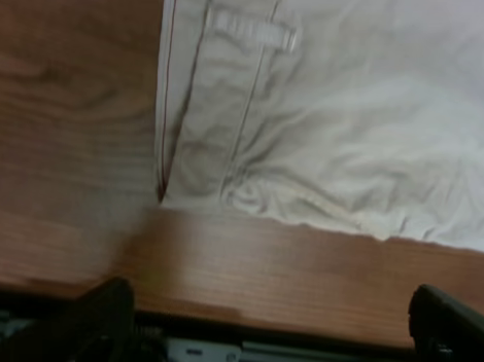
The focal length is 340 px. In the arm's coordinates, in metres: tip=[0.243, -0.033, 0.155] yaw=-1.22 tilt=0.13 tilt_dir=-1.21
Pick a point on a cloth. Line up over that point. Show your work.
Cloth: pixel (388, 113)
Spot straight below the gripper: (246, 130)
Offset right in the picture ≈ 0.102 m
Offset up in the picture ≈ 0.009 m
Picture right, in the arm's axes = (cos(yaw), sin(yaw)) = (cos(-1.22), sin(-1.22)) = (0.344, -0.939)
Picture up, in the arm's axes = (-sin(yaw), cos(yaw)) = (0.939, 0.344)
Move = offset right × picture right + offset up × picture up = 0.102 × (0.344, -0.939) + 0.009 × (0.939, 0.344) = (0.044, -0.093) m
New position = tip + move = (0.243, -0.033) + (0.044, -0.093) = (0.287, -0.126) m
Distance to move = √(0.044² + (-0.093)²) = 0.103 m
Lined up before the move (within 0.02 m)? 0.103 ≥ 0.02, so no
